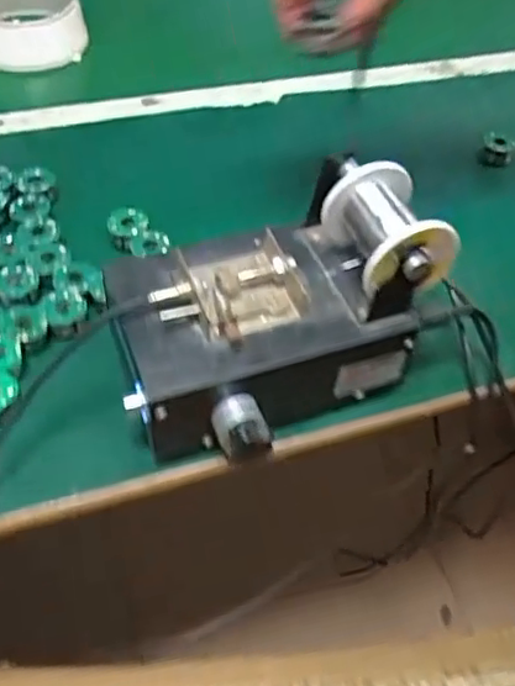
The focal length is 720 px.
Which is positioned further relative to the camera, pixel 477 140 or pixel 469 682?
pixel 477 140

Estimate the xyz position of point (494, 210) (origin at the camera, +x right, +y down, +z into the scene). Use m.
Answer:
(0.233, -0.130, 0.692)

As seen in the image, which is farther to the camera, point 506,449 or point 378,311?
point 506,449

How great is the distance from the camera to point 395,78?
2.628 feet

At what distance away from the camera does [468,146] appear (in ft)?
2.345

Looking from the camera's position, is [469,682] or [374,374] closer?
[469,682]

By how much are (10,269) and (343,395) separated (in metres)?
0.268

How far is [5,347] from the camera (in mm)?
495

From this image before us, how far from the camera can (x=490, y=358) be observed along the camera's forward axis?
1.731 feet

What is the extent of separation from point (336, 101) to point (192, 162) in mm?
177

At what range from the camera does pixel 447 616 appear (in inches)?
46.44

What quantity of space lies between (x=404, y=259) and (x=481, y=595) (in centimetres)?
93.0

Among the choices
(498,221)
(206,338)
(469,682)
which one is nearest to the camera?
(469,682)

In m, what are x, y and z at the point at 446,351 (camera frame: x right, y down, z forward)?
(0.141, 0.005, 0.533)

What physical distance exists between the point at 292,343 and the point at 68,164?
14.94 inches

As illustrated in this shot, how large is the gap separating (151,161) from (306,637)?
0.789 metres

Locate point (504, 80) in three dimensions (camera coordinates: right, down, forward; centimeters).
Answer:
(29.4, -31.2, 83.1)

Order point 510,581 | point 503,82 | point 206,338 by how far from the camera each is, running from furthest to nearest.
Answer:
point 510,581 > point 503,82 > point 206,338

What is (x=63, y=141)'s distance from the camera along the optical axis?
70.5 centimetres

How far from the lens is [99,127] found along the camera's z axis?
709mm

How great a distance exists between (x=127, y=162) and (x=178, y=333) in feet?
1.104

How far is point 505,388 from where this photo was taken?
0.529 metres

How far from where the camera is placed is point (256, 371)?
0.433m
